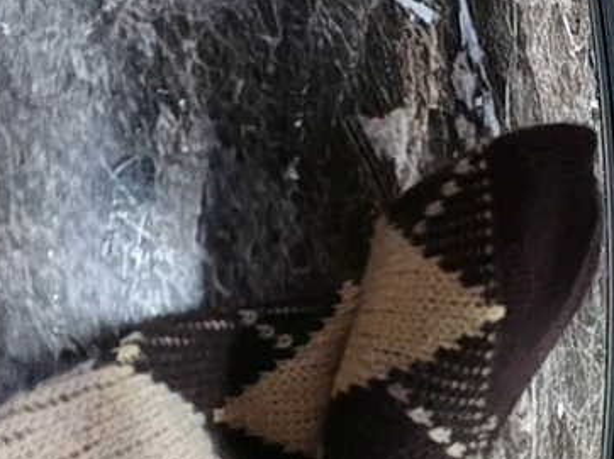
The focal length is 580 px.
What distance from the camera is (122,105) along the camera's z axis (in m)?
0.08

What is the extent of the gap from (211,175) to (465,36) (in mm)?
84

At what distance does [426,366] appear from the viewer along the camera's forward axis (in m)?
0.07

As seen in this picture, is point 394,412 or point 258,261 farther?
point 258,261

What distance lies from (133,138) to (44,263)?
2.1cm

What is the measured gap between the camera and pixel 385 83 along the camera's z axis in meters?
0.12

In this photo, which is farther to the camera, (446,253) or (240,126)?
(240,126)

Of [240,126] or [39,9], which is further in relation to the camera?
[240,126]

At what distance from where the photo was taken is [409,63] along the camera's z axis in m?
0.12

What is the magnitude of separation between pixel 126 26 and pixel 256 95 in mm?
25

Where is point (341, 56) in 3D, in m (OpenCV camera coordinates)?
(0.006, -0.033, 0.107)

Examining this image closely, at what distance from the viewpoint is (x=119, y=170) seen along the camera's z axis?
0.251ft

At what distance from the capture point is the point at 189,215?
0.274 feet

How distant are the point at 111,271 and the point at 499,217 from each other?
0.05 metres

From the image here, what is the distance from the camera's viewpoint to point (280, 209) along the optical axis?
0.10 metres

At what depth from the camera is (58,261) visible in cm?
7.0

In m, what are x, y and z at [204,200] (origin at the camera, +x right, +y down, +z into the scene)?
(-0.015, -0.004, 0.085)

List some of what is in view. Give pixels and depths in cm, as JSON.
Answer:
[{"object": "brown-and-beige diamond sock", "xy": [353, 397], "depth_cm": 7.3}]
